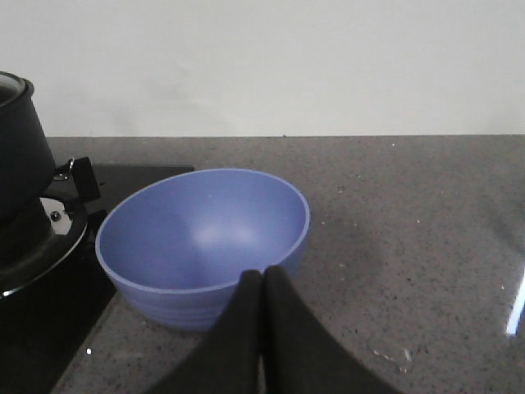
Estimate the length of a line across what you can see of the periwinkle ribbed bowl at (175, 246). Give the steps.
Real size ≈ 14.7 cm
Edge pixels: (120, 292), (293, 185)
Apparent size = sqrt((293 - 120)^2 + (292 - 185)^2) = 203 px
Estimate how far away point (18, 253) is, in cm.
35.7
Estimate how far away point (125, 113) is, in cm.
60.5
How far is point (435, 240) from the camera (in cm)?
36.2
